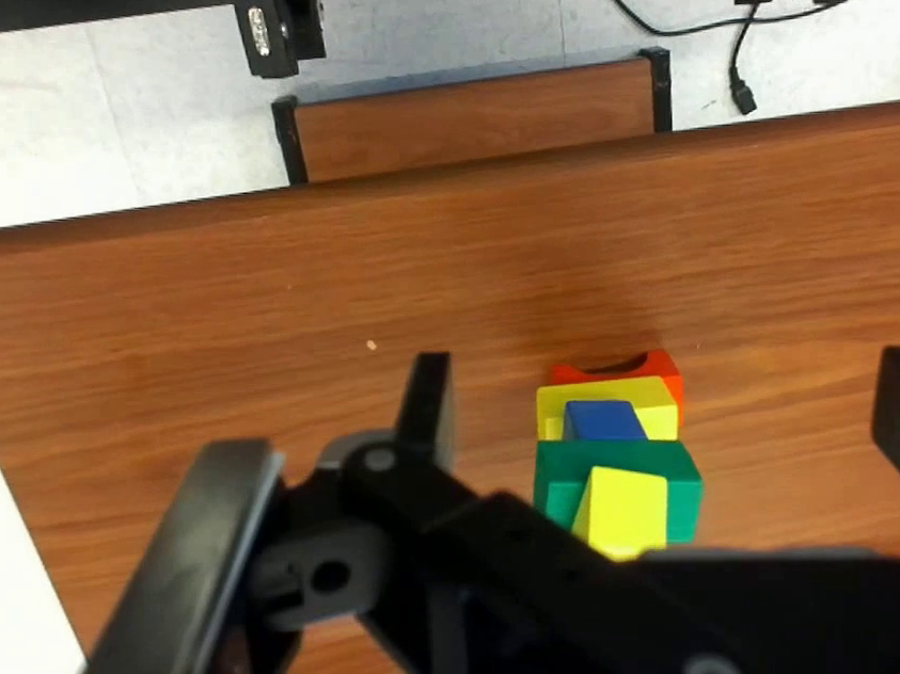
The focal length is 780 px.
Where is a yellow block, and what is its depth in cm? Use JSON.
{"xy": [624, 507], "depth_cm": 28.1}
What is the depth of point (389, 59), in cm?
97.5
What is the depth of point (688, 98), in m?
1.025
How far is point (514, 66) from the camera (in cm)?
99.2
